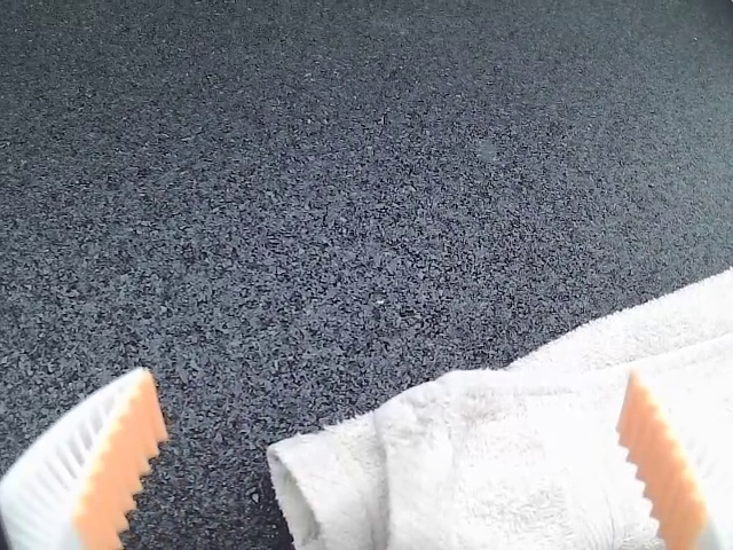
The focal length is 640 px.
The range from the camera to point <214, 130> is 24.1 cm.
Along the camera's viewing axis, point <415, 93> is 29.2 cm out.
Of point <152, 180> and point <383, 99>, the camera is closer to point <152, 180>.
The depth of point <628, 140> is 33.7 cm.
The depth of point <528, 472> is 15.2 cm.
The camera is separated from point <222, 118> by 24.6 cm.
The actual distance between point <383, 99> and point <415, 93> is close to 1.9 cm.
